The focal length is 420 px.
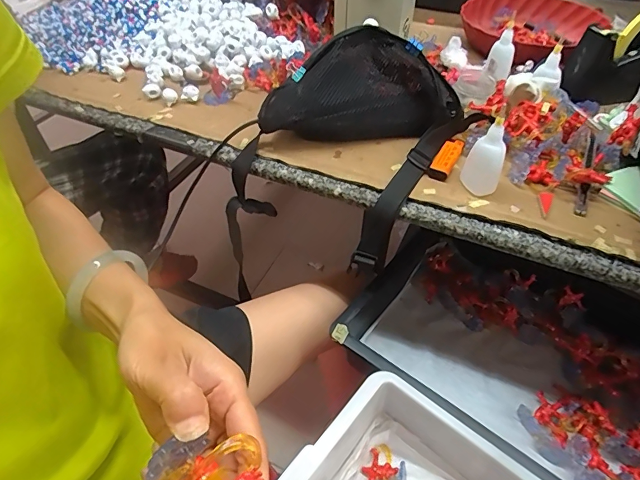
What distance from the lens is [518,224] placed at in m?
0.457

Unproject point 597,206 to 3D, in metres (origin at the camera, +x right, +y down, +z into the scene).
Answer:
(0.312, -0.037, 0.471)

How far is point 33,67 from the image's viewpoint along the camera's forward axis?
282 mm

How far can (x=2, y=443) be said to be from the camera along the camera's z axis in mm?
232

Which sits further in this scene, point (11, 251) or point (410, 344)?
point (410, 344)

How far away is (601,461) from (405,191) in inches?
15.89

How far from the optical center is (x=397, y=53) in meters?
0.540

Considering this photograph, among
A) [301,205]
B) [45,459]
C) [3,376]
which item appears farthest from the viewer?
[301,205]

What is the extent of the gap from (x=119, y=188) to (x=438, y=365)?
719mm

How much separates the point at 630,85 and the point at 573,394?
1.522ft

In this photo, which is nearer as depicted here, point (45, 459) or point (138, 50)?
point (45, 459)

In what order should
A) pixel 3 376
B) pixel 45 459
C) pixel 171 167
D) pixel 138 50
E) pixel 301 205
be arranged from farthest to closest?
pixel 301 205 → pixel 171 167 → pixel 138 50 → pixel 45 459 → pixel 3 376

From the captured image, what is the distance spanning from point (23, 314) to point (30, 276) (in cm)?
2.2

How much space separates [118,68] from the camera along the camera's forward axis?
0.708m

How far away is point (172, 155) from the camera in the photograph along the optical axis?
90.1 cm

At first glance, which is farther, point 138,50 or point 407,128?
point 138,50

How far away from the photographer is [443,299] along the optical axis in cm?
67.8

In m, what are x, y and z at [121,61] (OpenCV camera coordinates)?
(-0.344, -0.310, 0.729)

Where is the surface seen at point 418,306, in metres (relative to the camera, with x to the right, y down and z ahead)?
(0.163, 0.110, 0.692)

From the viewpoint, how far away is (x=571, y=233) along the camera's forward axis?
1.444 ft

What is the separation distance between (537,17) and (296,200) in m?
0.838

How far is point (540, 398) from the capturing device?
1.866ft

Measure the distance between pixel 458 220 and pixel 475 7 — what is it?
629 millimetres
